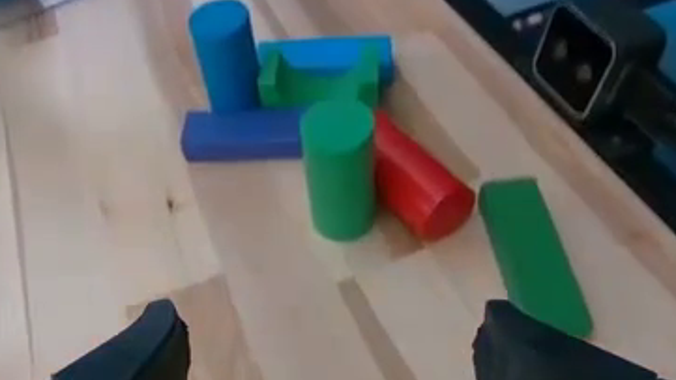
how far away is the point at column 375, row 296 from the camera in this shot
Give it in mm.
257mm
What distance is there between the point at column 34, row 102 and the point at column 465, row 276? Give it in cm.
26.6cm
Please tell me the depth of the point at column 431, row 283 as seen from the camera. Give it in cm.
26.0cm
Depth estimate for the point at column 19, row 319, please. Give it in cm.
25.4cm
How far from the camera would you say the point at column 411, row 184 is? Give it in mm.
264mm
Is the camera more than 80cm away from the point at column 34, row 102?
no
